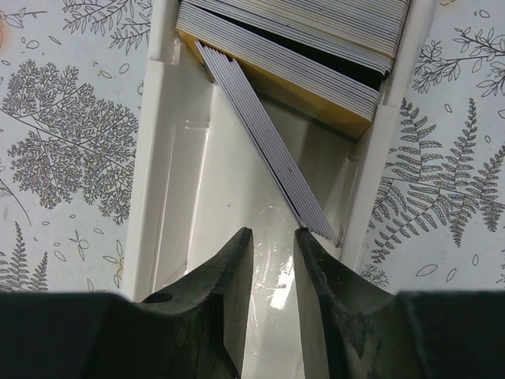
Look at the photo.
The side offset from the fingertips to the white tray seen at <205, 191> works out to 4 cm left.
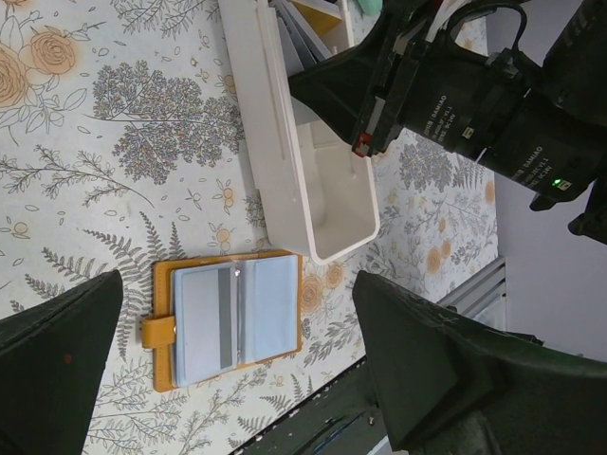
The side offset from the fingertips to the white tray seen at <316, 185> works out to 7 cm right.
